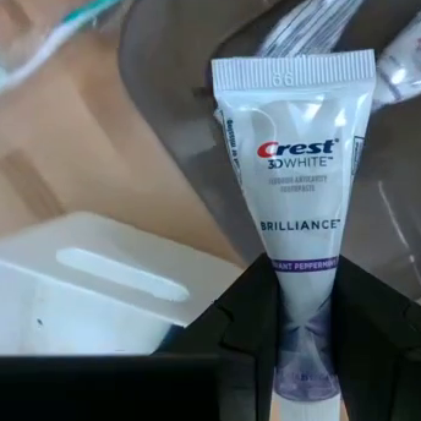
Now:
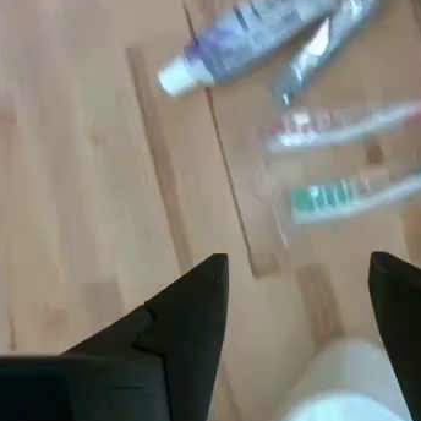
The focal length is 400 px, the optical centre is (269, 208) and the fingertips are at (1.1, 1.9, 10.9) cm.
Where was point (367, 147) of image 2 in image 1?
[8, 8]
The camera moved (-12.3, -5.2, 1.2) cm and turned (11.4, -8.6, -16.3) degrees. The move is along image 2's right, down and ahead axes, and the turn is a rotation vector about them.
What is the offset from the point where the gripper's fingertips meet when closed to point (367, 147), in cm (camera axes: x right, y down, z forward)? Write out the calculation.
Same point in image 1: (8, 8)
Lens distortion: small
Without the rotation = (8, 8) rotated by (-11.4, 8.6, 16.3) degrees = (148, 62)
Parallax in x = 148 − 367 = -219 px
Pixels from centre = 148 − 269 = -121 px
Depth = (focal length × move right − pixels from centre × move ahead) / parallax = (400 × (-12.3) − (-121) × 1.2) / (-219) = (-4920 − (-145.2)) / (-219) = -4774.8 / (-219) = 21.8 cm
Right of the camera = (x − centre x) × depth / focal length = (367 − 269) × 21.8 / 400 = 5.3 cm
Down from the camera = (y − centre y) × depth / focal length = (147 − 208) × 21.8 / 400 = -3.3 cm
Offset = (right, down, depth) − fingertips = (5.3, -3.3, 21.8) − (1.1, 1.9, 10.9) = (4.2, -5.2, 10.9) cm
Would closing now pinch that exact spot? no
